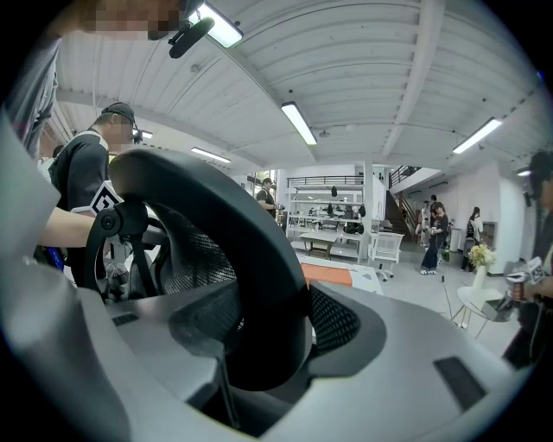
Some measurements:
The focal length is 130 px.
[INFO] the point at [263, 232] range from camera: 0.3 ft
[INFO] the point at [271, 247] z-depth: 0.3 ft
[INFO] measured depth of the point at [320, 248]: 9.1 ft
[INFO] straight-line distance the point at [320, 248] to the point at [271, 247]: 9.6 ft
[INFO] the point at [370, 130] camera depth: 6.6 ft
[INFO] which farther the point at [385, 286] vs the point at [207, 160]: the point at [207, 160]
